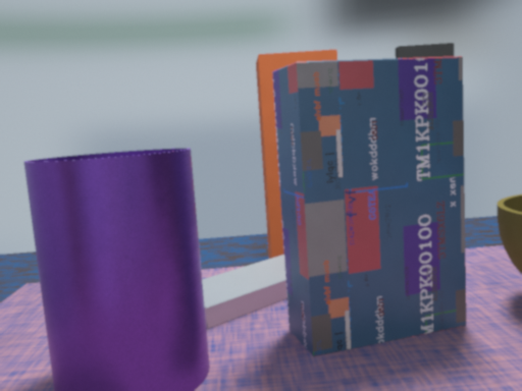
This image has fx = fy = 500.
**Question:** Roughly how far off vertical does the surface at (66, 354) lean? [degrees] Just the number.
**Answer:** 0

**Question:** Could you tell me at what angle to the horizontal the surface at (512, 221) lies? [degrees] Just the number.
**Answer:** 89

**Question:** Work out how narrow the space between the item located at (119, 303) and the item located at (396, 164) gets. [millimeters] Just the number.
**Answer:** 70

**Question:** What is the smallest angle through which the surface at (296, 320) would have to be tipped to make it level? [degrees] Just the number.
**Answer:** 90

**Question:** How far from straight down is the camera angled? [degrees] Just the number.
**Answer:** 82

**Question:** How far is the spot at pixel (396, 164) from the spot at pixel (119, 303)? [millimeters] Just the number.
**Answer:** 208

